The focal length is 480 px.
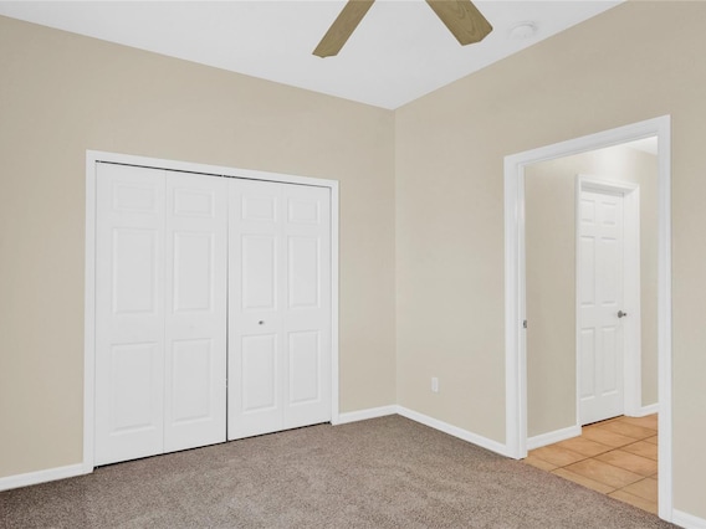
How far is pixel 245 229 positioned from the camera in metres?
3.75

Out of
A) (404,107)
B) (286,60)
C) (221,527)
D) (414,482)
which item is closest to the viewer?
(221,527)

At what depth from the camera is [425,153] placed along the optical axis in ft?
13.7

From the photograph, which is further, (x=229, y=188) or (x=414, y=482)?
(x=229, y=188)

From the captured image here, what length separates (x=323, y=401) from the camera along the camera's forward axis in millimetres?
4108

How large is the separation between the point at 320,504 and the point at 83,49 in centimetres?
323

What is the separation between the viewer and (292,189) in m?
3.98

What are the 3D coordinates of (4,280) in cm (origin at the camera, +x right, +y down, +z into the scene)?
(-211, 9, 290)

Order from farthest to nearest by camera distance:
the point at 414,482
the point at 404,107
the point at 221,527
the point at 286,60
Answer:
the point at 404,107 → the point at 286,60 → the point at 414,482 → the point at 221,527

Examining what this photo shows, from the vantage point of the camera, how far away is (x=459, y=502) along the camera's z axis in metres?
2.67

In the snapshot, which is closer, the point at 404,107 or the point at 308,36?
the point at 308,36

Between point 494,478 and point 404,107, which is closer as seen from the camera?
point 494,478

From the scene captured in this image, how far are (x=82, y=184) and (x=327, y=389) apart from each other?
8.01 feet

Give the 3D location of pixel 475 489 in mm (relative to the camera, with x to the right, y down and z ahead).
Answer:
(729, 1342, 2830)

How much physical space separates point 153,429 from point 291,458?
100 cm

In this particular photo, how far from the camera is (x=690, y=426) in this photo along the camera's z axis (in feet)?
7.85

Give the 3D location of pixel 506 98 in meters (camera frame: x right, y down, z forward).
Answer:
(1.11, -1.20, 3.44)

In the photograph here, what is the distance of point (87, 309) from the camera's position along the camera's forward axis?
3.13 metres

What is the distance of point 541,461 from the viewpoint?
3.31 metres

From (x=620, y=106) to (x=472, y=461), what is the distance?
2436mm

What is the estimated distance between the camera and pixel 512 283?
11.0ft

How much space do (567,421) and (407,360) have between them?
4.58 feet

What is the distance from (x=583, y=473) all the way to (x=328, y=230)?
2.62 metres
